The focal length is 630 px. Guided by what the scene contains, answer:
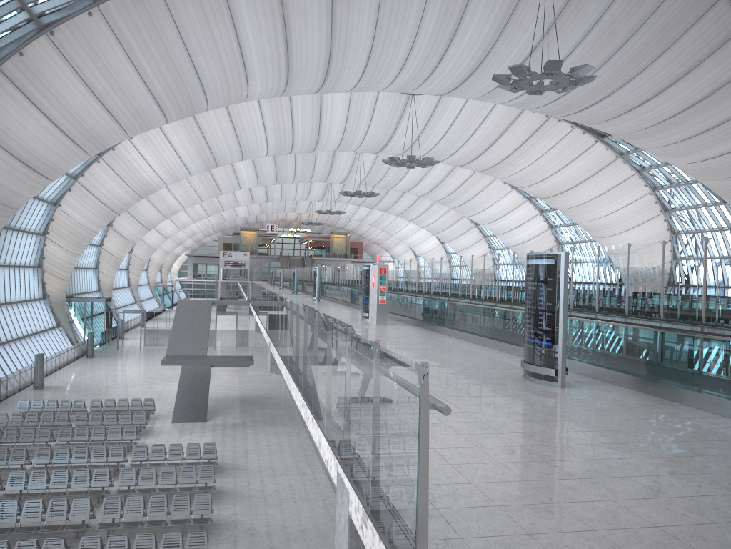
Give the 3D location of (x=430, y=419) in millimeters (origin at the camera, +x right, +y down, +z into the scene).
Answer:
(674, 1499, 6534)

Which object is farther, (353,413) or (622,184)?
(622,184)

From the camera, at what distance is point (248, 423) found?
89.1ft

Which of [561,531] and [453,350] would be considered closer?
[561,531]

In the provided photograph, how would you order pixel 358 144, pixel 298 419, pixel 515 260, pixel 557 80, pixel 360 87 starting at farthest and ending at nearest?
pixel 358 144 → pixel 360 87 → pixel 298 419 → pixel 557 80 → pixel 515 260

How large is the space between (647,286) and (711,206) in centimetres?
4101

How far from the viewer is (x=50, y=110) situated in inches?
1031

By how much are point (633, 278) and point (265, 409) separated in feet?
71.4

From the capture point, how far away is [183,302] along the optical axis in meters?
31.7

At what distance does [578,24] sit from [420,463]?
99.1 feet

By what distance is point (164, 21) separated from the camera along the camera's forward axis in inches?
984

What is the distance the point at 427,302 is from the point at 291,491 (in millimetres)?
6930

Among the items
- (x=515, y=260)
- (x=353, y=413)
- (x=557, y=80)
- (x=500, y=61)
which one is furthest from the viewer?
(x=500, y=61)

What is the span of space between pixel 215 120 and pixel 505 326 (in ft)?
115

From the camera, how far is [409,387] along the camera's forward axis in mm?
3081

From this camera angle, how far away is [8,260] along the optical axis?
38085 mm

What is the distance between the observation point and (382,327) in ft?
60.8

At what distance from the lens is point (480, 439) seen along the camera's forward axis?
18.9 ft

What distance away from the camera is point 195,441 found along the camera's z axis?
2404 cm

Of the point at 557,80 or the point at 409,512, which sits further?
the point at 557,80

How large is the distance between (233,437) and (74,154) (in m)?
15.4

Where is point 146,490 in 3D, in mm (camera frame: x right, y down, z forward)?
(-5995, 5916, 17344)

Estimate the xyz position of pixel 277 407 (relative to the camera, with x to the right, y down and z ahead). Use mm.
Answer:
(-4249, 6417, 30513)
